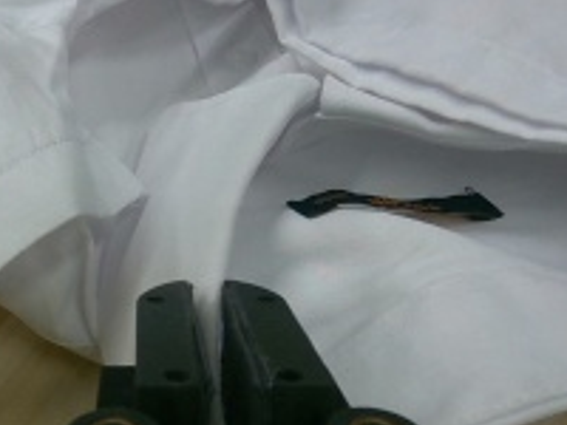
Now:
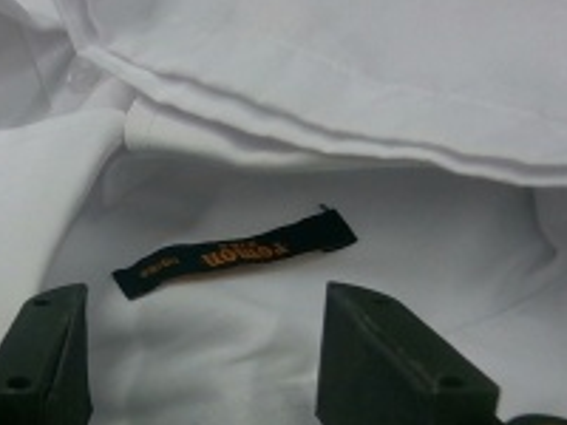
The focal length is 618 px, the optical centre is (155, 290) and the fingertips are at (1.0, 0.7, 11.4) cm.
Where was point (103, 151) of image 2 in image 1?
[283, 121]
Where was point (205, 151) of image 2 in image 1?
[400, 126]
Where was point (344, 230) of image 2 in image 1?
[489, 207]
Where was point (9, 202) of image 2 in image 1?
[200, 162]
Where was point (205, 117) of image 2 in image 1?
[403, 102]
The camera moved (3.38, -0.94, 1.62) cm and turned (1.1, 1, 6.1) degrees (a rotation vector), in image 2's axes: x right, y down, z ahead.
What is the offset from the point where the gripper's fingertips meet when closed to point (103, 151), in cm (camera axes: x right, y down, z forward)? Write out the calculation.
Match in image 1: (283, 121)
Lens distortion: small
With the camera's turn undone = (283, 121) rotated by (-1.1, -1, -6.1) degrees = (253, 122)
Parallax in x = 253 − 103 = 150 px
Pixels from centre = 253 − 155 = 98 px
Depth = (focal length × move right − pixels from centre × move ahead) / parallax = (618 × 3.38 − 98 × 1.62) / 150 = (2088.84 − 158.76) / 150 = 1930.08 / 150 = 12.9 cm
Right of the camera = (x − centre x) × depth / focal length = (103 − 155) × 12.9 / 618 = -1.1 cm
Down from the camera = (y − centre y) × depth / focal length = (151 − 290) × 12.9 / 618 = -2.9 cm
From the fingertips = (right, down, depth) − fingertips = (-1.1, -2.9, 12.9) − (1.0, 0.7, 11.4) = (-2.1, -3.6, 1.5) cm
Would closing now pinch that exact spot? no
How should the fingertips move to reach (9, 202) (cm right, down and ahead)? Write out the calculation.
Match in image 1: (200, 162)
Lens distortion: small
With the camera's turn undone = (200, 162) rotated by (-1.1, -1, -6.1) degrees = (176, 171)
Parallax in x = 176 − 9 = 167 px
Pixels from centre = 176 − 155 = 21 px
Depth = (focal length × move right − pixels from centre × move ahead) / parallax = (618 × 3.38 − 21 × 1.62) / 167 = (2088.84 − 34.02) / 167 = 2054.82 / 167 = 12.3 cm
Right of the camera = (x − centre x) × depth / focal length = (9 − 155) × 12.3 / 618 = -2.9 cm
Down from the camera = (y − centre y) × depth / focal length = (202 − 290) × 12.3 / 618 = -1.8 cm
From the fingertips = (right, down, depth) − fingertips = (-2.9, -1.8, 12.3) − (1.0, 0.7, 11.4) = (-3.9, -2.5, 0.9) cm
Would closing now pinch that exact spot? no
